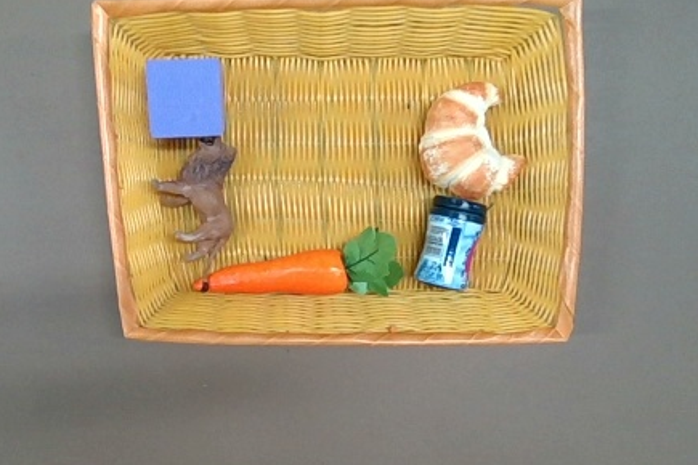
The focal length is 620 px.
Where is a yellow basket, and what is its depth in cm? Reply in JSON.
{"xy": [124, 157], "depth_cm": 52.4}
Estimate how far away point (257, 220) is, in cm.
58.1
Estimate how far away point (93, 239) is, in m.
0.59
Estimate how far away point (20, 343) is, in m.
0.62
